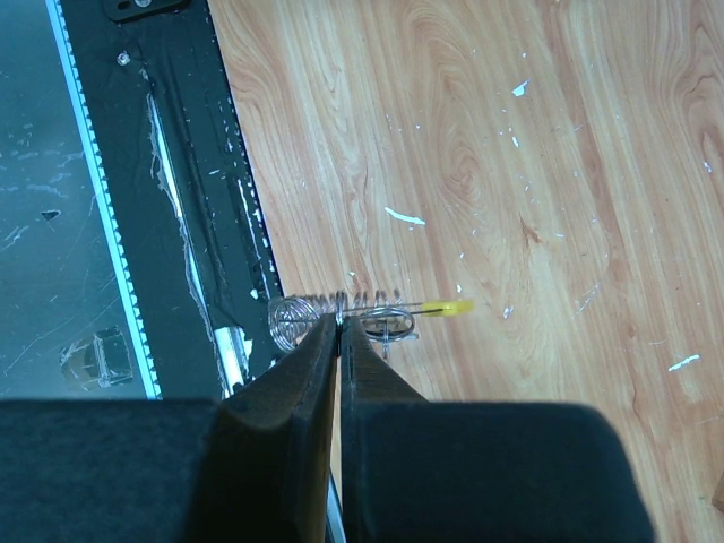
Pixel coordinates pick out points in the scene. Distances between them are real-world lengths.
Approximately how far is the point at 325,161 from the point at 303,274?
0.093 meters

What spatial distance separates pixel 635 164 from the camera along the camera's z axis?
347mm

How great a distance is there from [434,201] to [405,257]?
0.165ft

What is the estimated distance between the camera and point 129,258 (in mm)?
361

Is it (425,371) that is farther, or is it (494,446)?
(425,371)

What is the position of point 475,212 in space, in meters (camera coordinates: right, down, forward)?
(0.094, -0.045, 0.352)

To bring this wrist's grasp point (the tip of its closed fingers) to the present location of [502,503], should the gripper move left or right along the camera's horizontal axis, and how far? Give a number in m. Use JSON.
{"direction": "right", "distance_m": 0.016}

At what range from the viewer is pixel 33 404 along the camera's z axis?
1.32 inches

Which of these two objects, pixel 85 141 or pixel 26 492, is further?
pixel 85 141

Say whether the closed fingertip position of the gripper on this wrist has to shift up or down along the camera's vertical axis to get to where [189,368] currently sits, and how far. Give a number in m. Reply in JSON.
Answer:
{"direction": "down", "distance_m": 0.062}

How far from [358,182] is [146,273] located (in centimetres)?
18.9

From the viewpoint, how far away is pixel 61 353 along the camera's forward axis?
362 mm

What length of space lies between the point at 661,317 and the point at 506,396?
0.138 metres

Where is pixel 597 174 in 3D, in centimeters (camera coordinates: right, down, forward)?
(19.1, -7.5, 34.9)

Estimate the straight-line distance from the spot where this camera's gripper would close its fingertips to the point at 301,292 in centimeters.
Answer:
21.2

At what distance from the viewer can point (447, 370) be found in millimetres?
353

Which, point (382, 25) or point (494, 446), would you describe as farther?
point (382, 25)

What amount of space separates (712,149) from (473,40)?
8.20 inches

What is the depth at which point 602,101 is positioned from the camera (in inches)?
13.72

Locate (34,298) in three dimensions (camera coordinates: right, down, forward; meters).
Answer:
(-0.270, 0.024, 0.363)

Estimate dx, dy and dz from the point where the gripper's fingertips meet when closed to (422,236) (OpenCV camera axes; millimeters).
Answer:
(58, -45, 205)

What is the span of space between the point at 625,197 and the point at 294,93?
0.278 m

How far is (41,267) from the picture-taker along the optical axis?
0.363 meters

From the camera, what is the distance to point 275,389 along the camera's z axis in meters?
0.084

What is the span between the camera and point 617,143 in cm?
34.8
